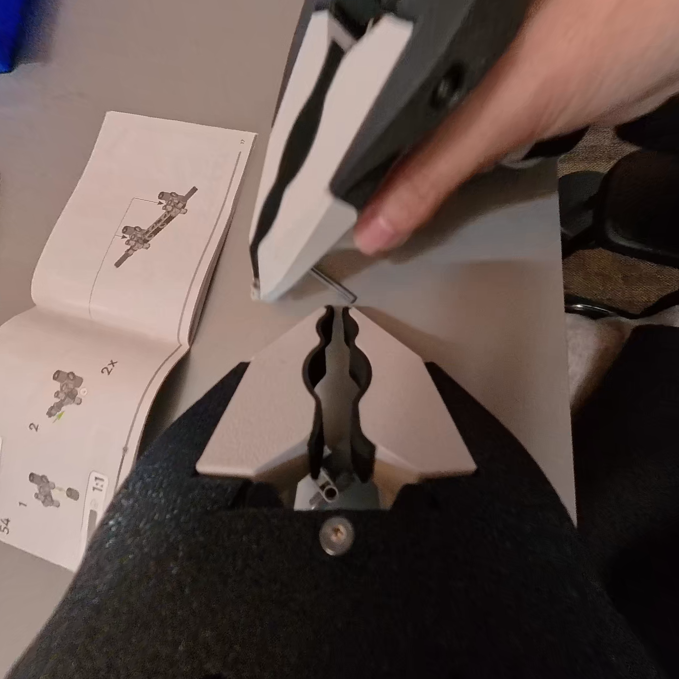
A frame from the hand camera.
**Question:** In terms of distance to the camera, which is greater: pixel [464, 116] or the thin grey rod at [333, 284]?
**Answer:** the thin grey rod at [333, 284]

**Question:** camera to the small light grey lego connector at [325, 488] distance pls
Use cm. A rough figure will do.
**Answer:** approximately 14 centimetres

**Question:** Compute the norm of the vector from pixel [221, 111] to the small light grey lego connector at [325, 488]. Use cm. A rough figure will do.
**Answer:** approximately 23 centimetres

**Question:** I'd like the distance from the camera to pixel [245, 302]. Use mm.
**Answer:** approximately 161 millimetres

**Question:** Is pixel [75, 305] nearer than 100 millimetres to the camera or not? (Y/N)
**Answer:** N

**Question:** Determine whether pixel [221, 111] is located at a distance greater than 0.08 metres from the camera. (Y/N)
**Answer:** Y

